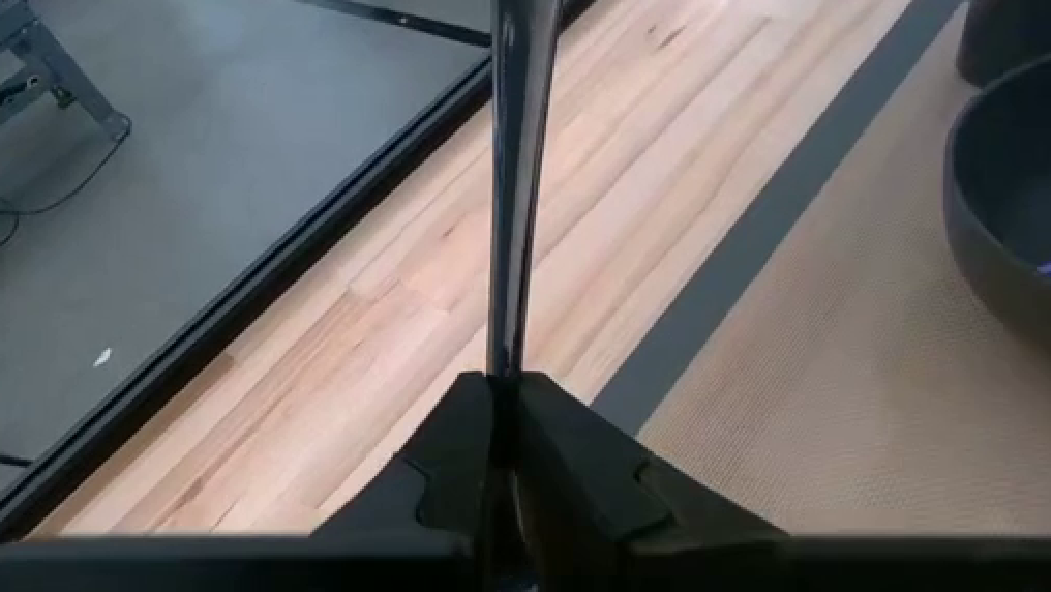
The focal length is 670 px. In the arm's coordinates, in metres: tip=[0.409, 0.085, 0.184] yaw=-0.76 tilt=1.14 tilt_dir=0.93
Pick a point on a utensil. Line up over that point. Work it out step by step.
Utensil: pixel (516, 141)
Spot straight below the gripper: (508, 408)
Gap right in the picture ≈ 0.010 m
Gap up in the picture ≈ 0.010 m
Picture right, in the arm's axes = (cos(yaw), sin(yaw)) = (cos(-0.76), sin(-0.76)) = (0.725, -0.689)
Picture up, in the arm's axes = (-sin(yaw), cos(yaw)) = (0.689, 0.725)
Move = gap right × picture right + gap up × picture up = 0.010 × (0.725, -0.689) + 0.010 × (0.689, 0.725) = (0.014, 0.000) m
New position = tip + move = (0.409, 0.085) + (0.014, 0.000) = (0.423, 0.085) m
Distance to move = √(0.014² + 0.000²) = 0.014 m
Already lined up (within 0.02 m)? 0.014 < 0.02, so yes
